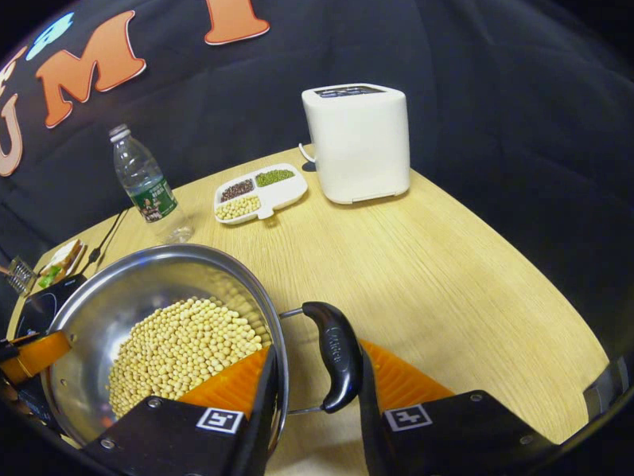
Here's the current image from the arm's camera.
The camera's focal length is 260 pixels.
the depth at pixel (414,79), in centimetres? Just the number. 53.0
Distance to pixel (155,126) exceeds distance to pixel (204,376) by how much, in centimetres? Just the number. 32.9
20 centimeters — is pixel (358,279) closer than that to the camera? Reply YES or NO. NO.
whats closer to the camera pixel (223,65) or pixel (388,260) pixel (388,260)
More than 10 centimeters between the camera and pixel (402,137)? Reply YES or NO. YES.
